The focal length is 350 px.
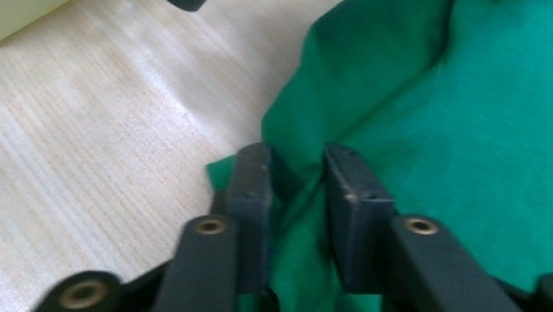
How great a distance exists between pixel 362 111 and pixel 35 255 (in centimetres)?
11.3

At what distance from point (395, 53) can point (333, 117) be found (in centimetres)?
3.8

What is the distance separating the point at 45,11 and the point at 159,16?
45mm

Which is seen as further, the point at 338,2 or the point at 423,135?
the point at 338,2

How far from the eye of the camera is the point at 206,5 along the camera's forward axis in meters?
0.144

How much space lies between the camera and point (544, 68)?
122 millimetres

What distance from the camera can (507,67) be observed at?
123 mm

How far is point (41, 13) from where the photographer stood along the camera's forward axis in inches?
5.21

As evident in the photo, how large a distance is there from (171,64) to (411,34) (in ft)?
0.302

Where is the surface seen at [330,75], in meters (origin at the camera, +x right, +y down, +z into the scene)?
(0.019, -0.029, 0.122)

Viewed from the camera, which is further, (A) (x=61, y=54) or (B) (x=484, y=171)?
(A) (x=61, y=54)

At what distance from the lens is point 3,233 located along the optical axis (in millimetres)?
105

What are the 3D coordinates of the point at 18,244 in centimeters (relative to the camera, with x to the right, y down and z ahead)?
(-8.1, 2.8, 10.4)

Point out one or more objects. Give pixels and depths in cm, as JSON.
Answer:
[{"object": "cloth", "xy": [468, 102], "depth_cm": 11.5}]

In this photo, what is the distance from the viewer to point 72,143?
4.64 inches

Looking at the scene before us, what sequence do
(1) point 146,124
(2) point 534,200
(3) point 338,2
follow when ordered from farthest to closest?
(3) point 338,2, (1) point 146,124, (2) point 534,200

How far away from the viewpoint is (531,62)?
0.406 feet

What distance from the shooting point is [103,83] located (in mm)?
127
